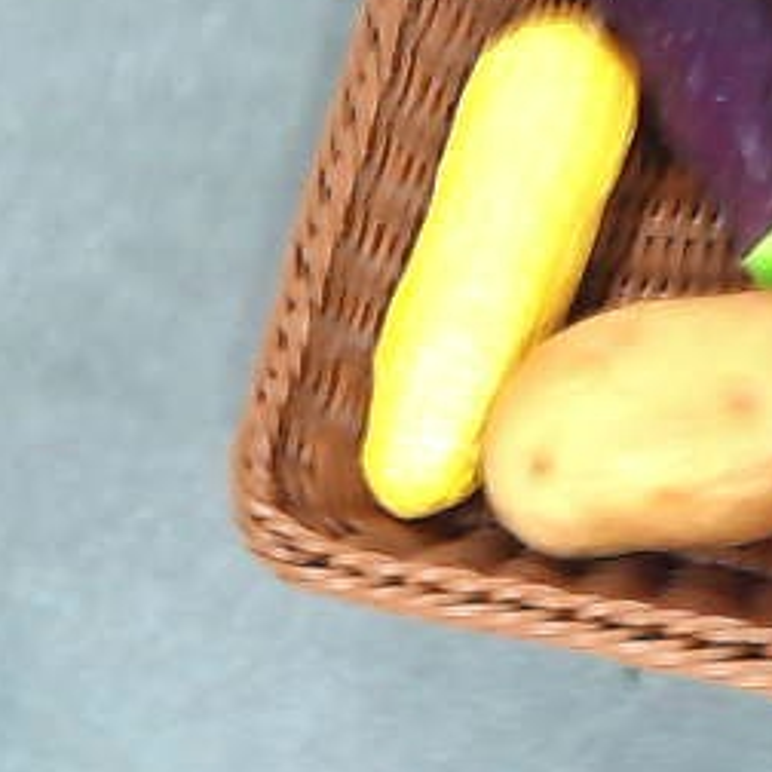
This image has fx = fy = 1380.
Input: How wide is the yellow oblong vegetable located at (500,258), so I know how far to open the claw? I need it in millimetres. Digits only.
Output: 43
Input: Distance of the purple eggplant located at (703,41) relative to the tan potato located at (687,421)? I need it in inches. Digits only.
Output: 4.2
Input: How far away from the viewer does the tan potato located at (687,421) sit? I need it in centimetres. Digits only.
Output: 30.6
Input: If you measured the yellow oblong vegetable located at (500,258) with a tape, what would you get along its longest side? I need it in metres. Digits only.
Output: 0.137
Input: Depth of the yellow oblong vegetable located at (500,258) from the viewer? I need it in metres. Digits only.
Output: 0.348
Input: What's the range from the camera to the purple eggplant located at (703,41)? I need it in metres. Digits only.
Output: 0.345
